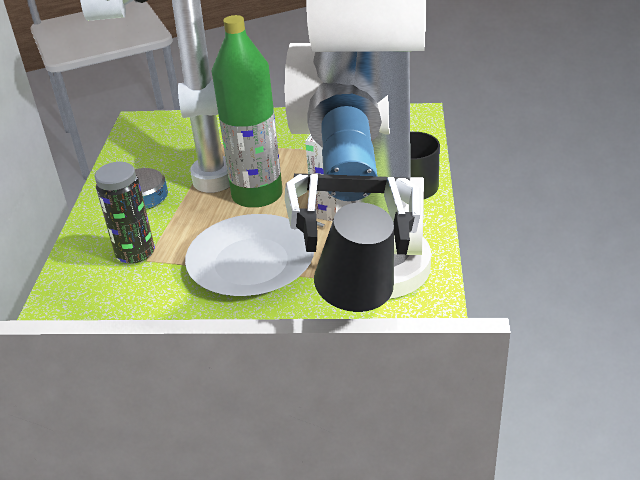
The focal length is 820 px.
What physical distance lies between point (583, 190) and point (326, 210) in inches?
66.92

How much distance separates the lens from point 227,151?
4.336 feet

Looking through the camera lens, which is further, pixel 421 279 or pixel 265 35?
pixel 265 35

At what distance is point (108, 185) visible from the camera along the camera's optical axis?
3.869 feet

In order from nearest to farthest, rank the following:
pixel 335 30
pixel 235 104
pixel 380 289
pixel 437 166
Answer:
pixel 380 289, pixel 335 30, pixel 235 104, pixel 437 166

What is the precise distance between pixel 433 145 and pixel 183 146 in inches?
18.87

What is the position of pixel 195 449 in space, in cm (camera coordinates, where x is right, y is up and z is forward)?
(-14.2, -23.9, 93.8)

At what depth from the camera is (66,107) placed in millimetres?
2832

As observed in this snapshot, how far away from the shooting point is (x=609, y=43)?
3.613m

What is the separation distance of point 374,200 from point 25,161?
0.865 meters

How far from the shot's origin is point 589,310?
2316 millimetres

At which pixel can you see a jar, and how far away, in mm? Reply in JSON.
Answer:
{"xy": [124, 212], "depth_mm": 1207}

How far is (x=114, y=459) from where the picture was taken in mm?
959

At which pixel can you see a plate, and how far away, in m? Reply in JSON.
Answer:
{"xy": [247, 255], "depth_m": 1.264}

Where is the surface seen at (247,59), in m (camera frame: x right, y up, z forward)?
(-0.108, 0.269, 1.224)

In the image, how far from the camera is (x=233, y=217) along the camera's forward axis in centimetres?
131.6

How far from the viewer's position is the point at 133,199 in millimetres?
1205

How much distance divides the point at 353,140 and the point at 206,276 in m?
0.438

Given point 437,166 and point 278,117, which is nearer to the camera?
point 437,166
